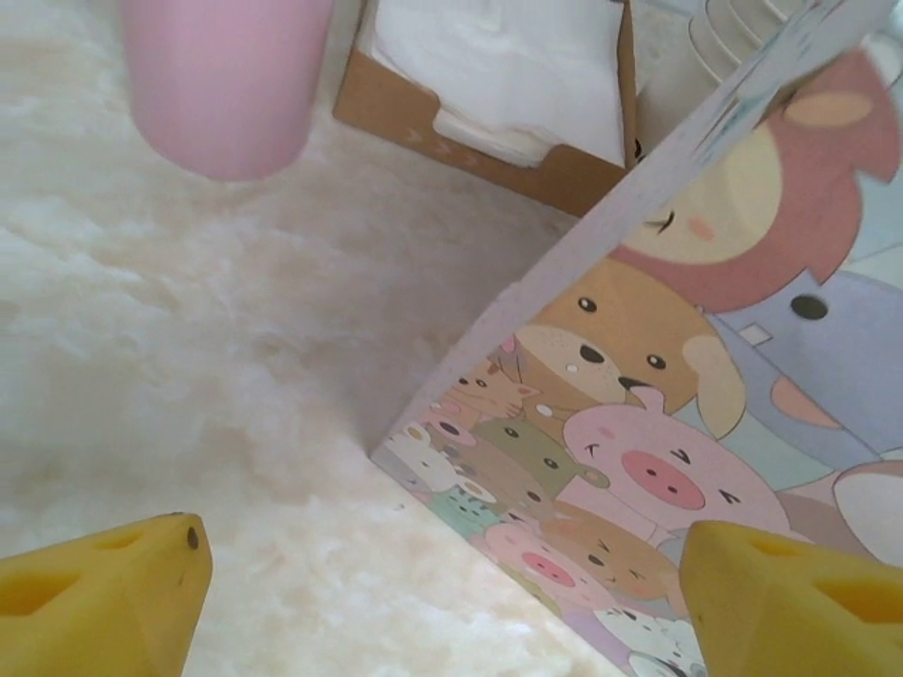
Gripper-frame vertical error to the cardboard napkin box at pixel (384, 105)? up by 2.1 inches
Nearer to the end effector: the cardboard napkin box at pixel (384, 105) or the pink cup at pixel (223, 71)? the pink cup
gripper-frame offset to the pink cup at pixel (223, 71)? left by 4.2 inches; up by 2.9 inches; forward by 8.8 inches
